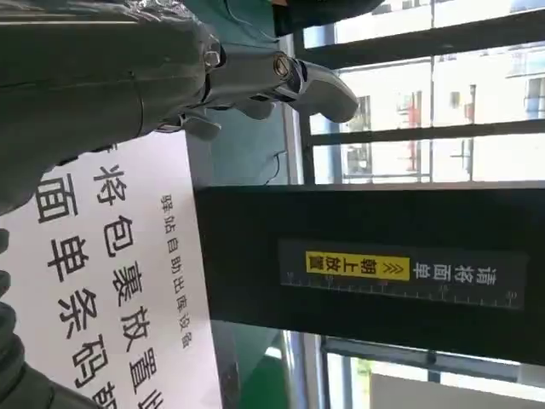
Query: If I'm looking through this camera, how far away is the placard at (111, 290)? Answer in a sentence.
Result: The placard at (111, 290) sits 9.5 in from the camera.
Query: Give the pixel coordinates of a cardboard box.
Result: The camera can't see the cardboard box from here.
